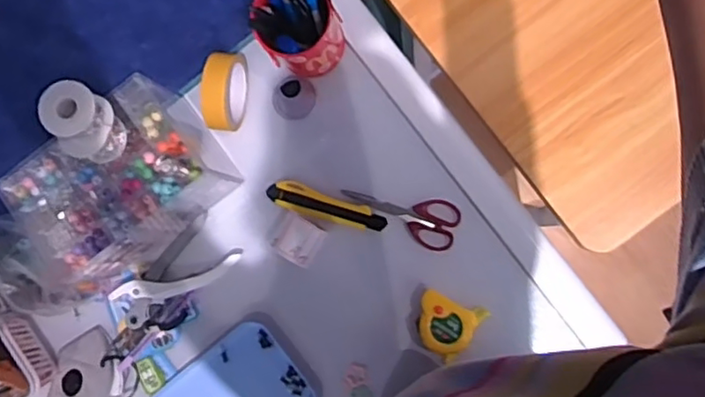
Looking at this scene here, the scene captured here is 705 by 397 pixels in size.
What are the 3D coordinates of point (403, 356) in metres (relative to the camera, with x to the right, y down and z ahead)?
(0.064, 0.200, 0.784)

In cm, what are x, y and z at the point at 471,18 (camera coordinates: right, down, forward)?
(15.3, -23.1, 79.7)

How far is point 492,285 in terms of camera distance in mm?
770

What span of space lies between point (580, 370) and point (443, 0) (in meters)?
0.613

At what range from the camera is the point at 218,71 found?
744 mm

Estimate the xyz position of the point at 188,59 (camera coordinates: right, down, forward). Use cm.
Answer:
(-19.7, -16.7, 74.6)

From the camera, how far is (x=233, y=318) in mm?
805

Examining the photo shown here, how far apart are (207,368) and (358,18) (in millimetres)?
496

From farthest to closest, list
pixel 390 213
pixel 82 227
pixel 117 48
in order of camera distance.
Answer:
pixel 390 213 → pixel 82 227 → pixel 117 48

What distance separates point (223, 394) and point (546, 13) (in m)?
0.631

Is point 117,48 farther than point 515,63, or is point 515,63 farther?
point 515,63

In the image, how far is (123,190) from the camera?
0.711 meters

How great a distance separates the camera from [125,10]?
59.9 centimetres

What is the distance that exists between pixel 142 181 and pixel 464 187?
0.390 metres

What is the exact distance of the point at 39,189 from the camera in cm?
71.7

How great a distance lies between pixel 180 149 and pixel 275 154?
0.154m

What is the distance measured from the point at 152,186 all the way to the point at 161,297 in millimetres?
169

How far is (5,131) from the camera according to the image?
2.082 feet

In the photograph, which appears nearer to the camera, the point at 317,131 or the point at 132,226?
the point at 132,226

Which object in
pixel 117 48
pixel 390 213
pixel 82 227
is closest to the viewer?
pixel 117 48

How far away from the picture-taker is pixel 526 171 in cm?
77.3

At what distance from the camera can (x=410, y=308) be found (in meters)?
0.788

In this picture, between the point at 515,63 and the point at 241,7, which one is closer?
the point at 241,7
